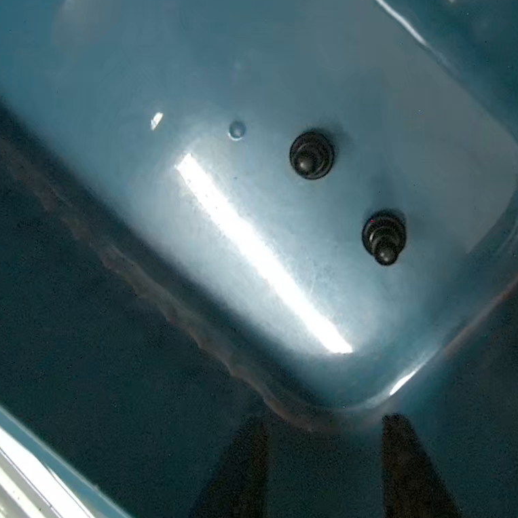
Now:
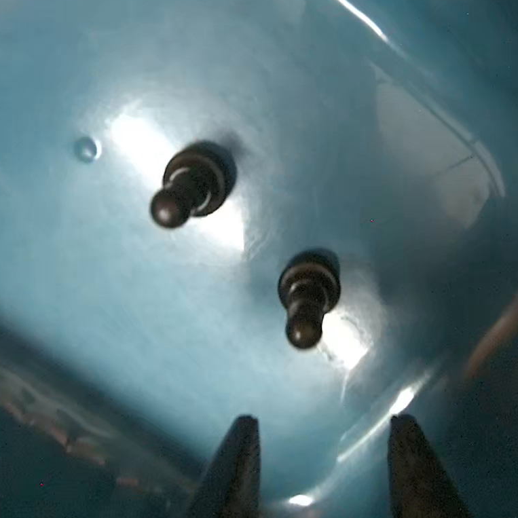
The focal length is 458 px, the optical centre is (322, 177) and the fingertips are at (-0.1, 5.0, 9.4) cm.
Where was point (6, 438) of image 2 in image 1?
[161, 329]
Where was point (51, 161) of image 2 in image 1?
[214, 137]
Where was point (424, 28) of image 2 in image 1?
[472, 54]
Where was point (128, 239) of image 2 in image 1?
[259, 195]
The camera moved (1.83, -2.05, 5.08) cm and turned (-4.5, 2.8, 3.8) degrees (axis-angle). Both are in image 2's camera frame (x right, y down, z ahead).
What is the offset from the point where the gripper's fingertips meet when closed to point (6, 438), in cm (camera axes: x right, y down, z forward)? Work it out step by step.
Match in image 1: (161, 329)
Lens distortion: small
Without the rotation = (161, 329) rotated by (4.5, -2.8, -3.8) degrees = (149, 303)
Disparity in x = 149 - 6 = 143 px
Pixels from centre = 149 - 322 = -173 px
Depth = (focal length · move right - pixels from centre · move ahead) / disparity = (458 · 1.83 - (-173) · 5.08) / 143 = (838.14 - (-878.84)) / 143 = 1716.98 / 143 = 12.0 cm
Right of the camera ≈ -8.3 cm
Down from the camera ≈ 6.4 cm
From the fingertips = (right, down, depth) - fingertips = (-8.3, 6.4, 12.0) - (-0.1, 5.0, 9.4) = (-8.2, 1.4, 2.6) cm
Between the fingers? no
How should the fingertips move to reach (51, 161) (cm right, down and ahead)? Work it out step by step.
Match in image 1: (214, 137)
Lens distortion: small
Without the rotation = (214, 137) rotated by (4.5, -2.8, -3.8) degrees = (185, 108)
Disparity in x = 185 - 51 = 134 px
Pixels from centre = 185 - 322 = -137 px
Depth = (focal length · move right - pixels from centre · move ahead) / disparity = (458 · 1.83 - (-137) · 5.08) / 134 = (838.14 - (-695.96)) / 134 = 1534.1 / 134 = 11.4 cm
Right of the camera = (x - centre x) · depth / focal length = (51 - 322) · 11.4 / 458 = -6.7 cm
Down from the camera = (y - centre y) · depth / focal length = (161 - 177) · 11.4 / 458 = -0.4 cm
From the fingertips = (right, down, depth) - fingertips = (-6.7, -0.4, 11.4) - (-0.1, 5.0, 9.4) = (-6.6, -5.4, 2.0) cm
Between the fingers? no
